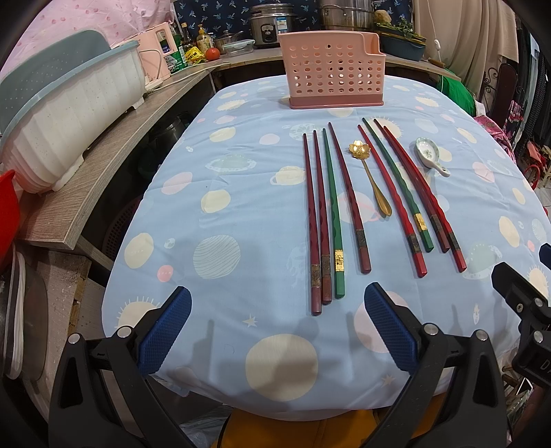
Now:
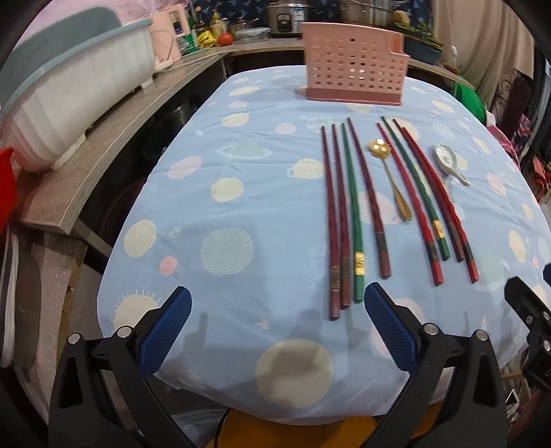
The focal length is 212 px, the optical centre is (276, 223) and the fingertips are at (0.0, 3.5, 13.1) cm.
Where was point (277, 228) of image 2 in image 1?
[261, 233]
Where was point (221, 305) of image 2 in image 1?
[213, 306]
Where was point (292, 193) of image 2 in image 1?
[275, 200]
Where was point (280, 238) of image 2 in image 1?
[264, 242]
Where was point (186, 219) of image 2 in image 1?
[180, 230]
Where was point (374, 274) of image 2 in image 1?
[355, 270]
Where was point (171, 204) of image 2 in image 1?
[166, 218]
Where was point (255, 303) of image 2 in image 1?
[242, 302]
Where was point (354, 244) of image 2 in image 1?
[334, 243]
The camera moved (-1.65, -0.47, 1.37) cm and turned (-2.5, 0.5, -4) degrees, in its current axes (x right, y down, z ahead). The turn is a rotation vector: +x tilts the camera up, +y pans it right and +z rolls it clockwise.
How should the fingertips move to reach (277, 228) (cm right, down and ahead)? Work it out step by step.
Same point in image 1: (261, 233)
Lens distortion: small
Without the rotation = (261, 233) rotated by (2.5, -0.5, 4) degrees = (259, 223)
Disparity in x = 259 - 277 = -18 px
Pixels from centre = 259 - 276 = -17 px
Depth = (focal length · move right - pixels from centre · move ahead) / disparity = (212 · (-1.65) - (-17) · 1.37) / (-18) = (-349.8 - (-23.29)) / (-18) = -326.51 / (-18) = 18.1 cm
Right of the camera = (x - centre x) · depth / focal length = (277 - 276) · 18.1 / 212 = 0.1 cm
Down from the camera = (y - centre y) · depth / focal length = (228 - 223) · 18.1 / 212 = 0.4 cm
From the fingertips = (right, down, depth) - fingertips = (0.1, 0.4, 18.1) - (0.0, 3.5, 13.1) = (0.1, -3.1, 5.0) cm
Would the fingertips close on that exact spot? no
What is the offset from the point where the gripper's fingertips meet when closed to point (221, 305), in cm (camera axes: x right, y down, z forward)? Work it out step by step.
Same point in image 1: (213, 306)
Lens distortion: too large to triangulate
Depth by eye ≈ 14.9 cm
Right of the camera ≈ -4.1 cm
Down from the camera ≈ 6.2 cm
From the fingertips = (right, down, depth) - fingertips = (-4.1, 6.2, 14.9) - (0.0, 3.5, 13.1) = (-4.1, 2.7, 1.8) cm
Would the fingertips close on that exact spot? no
